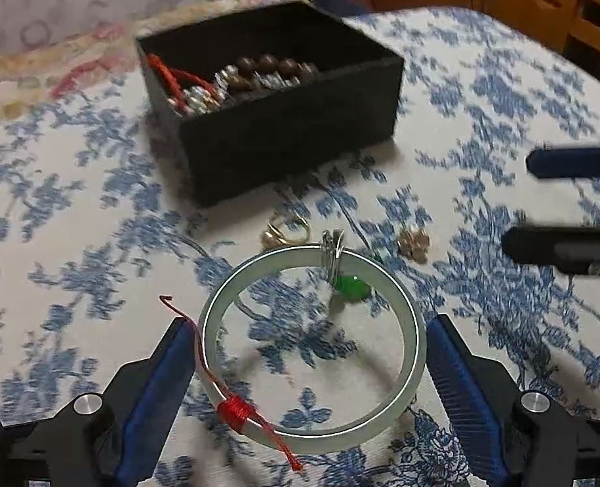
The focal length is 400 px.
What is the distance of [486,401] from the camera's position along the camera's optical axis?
0.077 metres

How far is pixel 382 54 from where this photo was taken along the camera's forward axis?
212mm

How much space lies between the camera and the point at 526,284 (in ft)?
0.569

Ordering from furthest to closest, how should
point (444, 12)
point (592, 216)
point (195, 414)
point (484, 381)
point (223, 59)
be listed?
point (444, 12)
point (223, 59)
point (592, 216)
point (195, 414)
point (484, 381)

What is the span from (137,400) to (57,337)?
0.373ft

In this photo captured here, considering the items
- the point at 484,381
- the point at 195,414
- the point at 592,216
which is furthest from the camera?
the point at 592,216

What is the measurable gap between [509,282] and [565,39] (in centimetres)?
131.2

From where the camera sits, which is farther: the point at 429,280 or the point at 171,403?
the point at 429,280

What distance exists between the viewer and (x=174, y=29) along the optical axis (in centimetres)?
24.1

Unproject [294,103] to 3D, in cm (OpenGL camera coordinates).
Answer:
(-0.3, 6.7, -18.6)

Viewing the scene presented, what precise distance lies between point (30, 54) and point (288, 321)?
1373mm

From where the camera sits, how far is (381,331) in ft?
0.536

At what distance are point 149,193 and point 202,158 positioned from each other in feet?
0.175

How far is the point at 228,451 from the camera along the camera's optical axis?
13.3 cm

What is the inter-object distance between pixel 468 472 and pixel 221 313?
0.108 meters

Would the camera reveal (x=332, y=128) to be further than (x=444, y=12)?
No

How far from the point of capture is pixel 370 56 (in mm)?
223

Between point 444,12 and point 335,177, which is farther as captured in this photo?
point 444,12

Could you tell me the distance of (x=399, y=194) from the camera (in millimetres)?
213

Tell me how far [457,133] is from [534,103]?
0.102 metres

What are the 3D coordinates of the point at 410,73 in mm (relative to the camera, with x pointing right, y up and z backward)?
(90, 138, -300)

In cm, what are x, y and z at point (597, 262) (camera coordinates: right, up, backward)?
(10.0, -0.8, -10.9)

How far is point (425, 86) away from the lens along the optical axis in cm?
28.7
